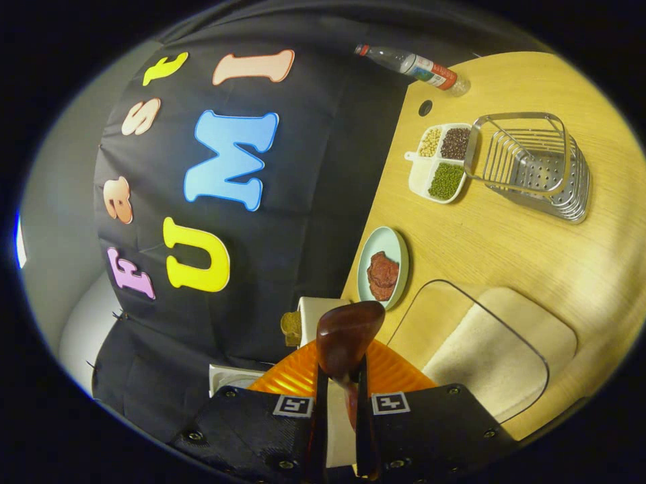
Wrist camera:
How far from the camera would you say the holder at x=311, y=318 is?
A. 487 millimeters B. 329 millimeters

A.

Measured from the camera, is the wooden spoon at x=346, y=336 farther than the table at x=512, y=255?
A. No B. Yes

A.

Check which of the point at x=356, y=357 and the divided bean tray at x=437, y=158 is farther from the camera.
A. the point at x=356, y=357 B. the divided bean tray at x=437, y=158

B.

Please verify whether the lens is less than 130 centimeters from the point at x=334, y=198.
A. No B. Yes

B.

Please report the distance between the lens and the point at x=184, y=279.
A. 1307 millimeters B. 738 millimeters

B.

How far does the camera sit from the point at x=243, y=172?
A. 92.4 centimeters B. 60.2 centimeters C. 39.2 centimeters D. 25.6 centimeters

B.

